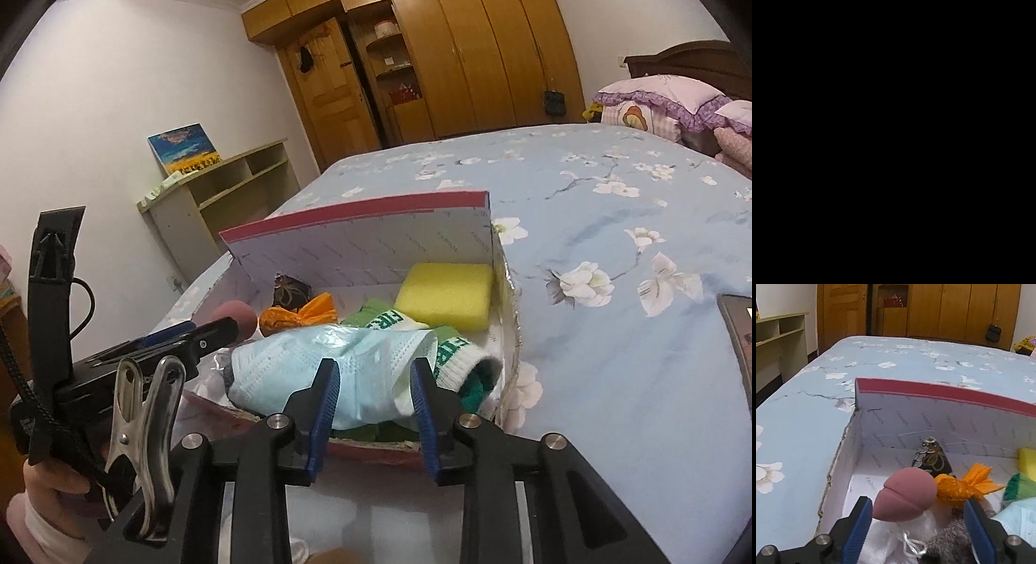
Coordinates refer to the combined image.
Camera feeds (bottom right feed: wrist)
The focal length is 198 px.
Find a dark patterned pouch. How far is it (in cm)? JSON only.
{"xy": [933, 456], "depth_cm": 19.3}
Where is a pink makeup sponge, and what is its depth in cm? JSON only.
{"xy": [905, 499], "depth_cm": 13.2}
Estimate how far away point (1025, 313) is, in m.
2.009
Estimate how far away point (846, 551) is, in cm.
6.8
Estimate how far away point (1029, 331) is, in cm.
205.2
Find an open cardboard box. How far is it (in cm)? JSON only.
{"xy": [958, 400], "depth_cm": 19.1}
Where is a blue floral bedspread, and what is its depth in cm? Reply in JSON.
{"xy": [795, 423], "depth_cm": 27.7}
